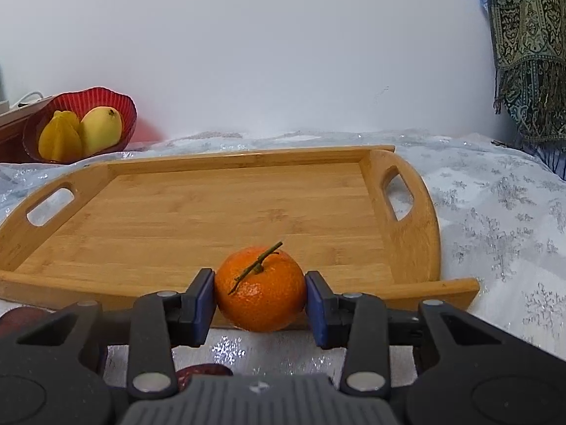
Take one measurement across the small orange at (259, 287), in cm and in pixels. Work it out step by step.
True size ≈ 3.3 cm
Opposite edges: (253, 246), (267, 331)
Apparent size = sqrt((267 - 253)^2 + (331 - 246)^2) = 86 px
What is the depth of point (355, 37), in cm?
63.2
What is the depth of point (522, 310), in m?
0.18
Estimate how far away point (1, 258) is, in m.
0.26
